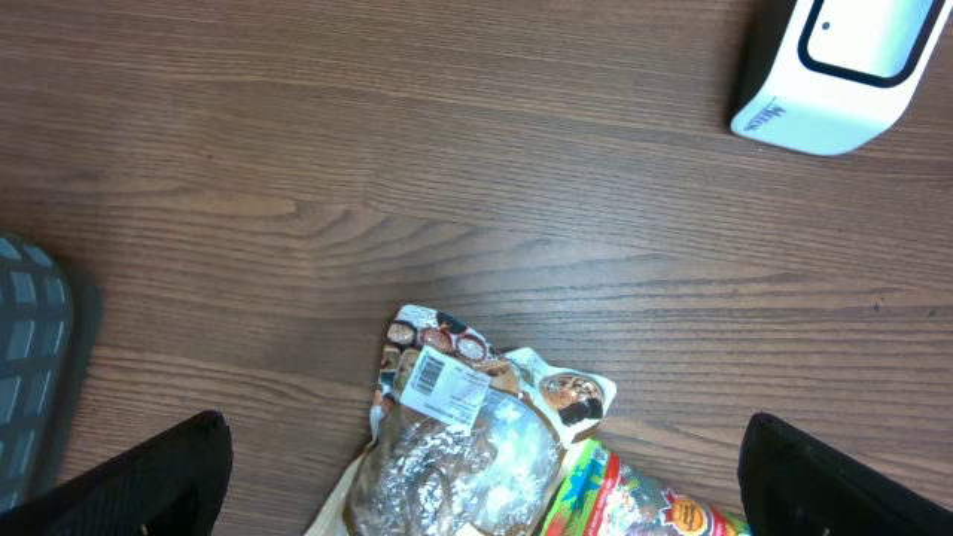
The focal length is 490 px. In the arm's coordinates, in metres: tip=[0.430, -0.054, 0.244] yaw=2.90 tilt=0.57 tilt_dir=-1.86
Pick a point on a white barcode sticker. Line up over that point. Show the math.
White barcode sticker: at (444, 392)
Where the gripper would land: (467, 358)
Gap right in the image: about -0.013 m
Gap up in the image: about -0.021 m
Image right, in the arm's axes = (cos(yaw), sin(yaw)) = (cos(2.90), sin(2.90)) = (-0.971, 0.239)
Image up, in the arm's axes = (-sin(yaw), cos(yaw)) = (-0.239, -0.971)
Move = gap right * image right + gap up * image up = -0.013 * (-0.971, 0.239) + (-0.021) * (-0.239, -0.971) = (0.018, 0.017) m
New position = tip + move = (0.430, -0.054) + (0.018, 0.017) = (0.448, -0.037) m
Distance to move = sqrt(0.018^2 + 0.017^2) = 0.025 m
Already lined up (within 0.02 m)? 0.025 >= 0.02, so no
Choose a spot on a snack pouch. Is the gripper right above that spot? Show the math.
Snack pouch: at (487, 416)
Where the gripper would land: (467, 358)
Gap right in the image: about 0.014 m
Gap up in the image: about -0.036 m
Image right, in the arm's axes = (cos(yaw), sin(yaw)) = (cos(2.90), sin(2.90)) = (-0.971, 0.239)
Image up, in the arm's axes = (-sin(yaw), cos(yaw)) = (-0.239, -0.971)
Move = gap right * image right + gap up * image up = 0.014 * (-0.971, 0.239) + (-0.036) * (-0.239, -0.971) = (-0.005, 0.038) m
New position = tip + move = (0.430, -0.054) + (-0.005, 0.038) = (0.425, -0.016) m
Distance to move = sqrt((-0.005)^2 + 0.038^2) = 0.038 m
Lined up (within 0.02 m)? 0.038 >= 0.02, so no
